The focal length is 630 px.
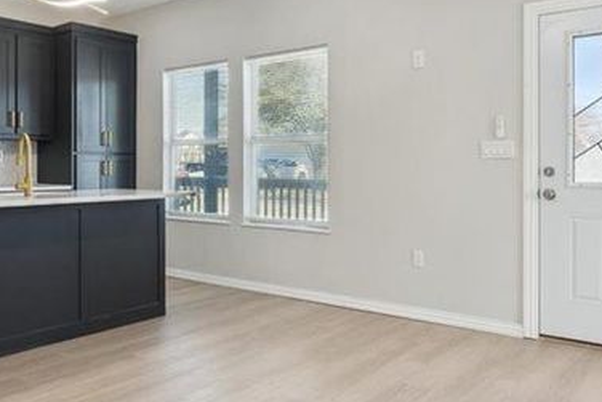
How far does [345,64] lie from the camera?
495 cm

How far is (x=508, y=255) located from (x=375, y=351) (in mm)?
1130

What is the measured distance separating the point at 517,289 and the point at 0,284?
126 inches

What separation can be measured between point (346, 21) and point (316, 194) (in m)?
1.41

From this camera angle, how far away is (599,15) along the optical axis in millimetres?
3890

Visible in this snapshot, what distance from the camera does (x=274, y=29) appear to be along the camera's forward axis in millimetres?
5358

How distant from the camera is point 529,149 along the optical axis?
4124 mm

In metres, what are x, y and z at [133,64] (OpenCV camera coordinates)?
(-1.80, -1.45, 6.48)

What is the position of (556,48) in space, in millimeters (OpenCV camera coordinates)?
(1556, -951, 4027)

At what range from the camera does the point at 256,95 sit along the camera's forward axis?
5601mm

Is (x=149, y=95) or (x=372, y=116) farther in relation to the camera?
(x=149, y=95)

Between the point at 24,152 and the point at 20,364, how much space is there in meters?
1.25

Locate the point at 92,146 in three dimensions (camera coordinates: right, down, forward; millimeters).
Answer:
(-2114, -553, 6117)

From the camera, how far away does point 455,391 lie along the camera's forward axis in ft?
10.6

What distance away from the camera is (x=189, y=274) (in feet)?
20.0

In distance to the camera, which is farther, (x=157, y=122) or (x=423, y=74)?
(x=157, y=122)

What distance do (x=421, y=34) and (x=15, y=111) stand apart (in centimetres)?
380

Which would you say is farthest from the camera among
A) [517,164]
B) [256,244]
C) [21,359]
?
[256,244]

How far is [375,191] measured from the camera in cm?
483

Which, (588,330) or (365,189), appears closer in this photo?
(588,330)

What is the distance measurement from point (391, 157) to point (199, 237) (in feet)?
7.20

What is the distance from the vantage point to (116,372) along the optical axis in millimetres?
3343

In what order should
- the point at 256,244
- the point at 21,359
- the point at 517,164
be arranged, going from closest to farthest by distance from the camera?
the point at 21,359 < the point at 517,164 < the point at 256,244
